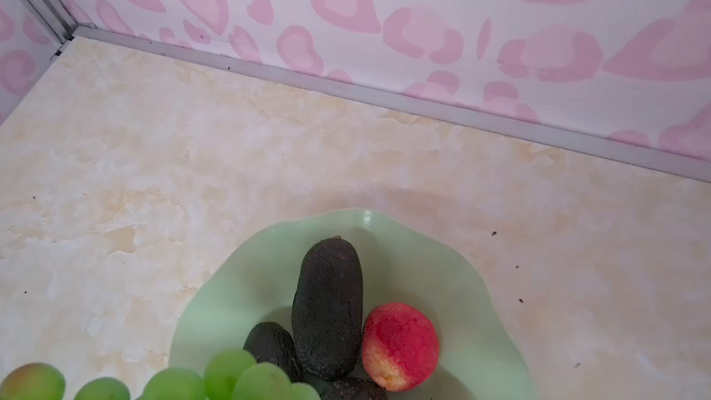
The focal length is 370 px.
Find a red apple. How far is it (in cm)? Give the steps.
Location: (401, 342)
Opposite edges: (362, 347), (438, 347)
Span in pixels = 438 − 362 = 76 px
True span ≈ 4.9 cm
Distance = focal length × true span ÷ span in pixels = 370 × 4.9 ÷ 76 = 23.9 cm
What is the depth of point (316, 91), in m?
0.408
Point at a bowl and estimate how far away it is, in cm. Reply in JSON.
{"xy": [478, 391], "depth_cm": 23.1}
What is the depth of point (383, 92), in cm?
40.6
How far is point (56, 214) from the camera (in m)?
0.402
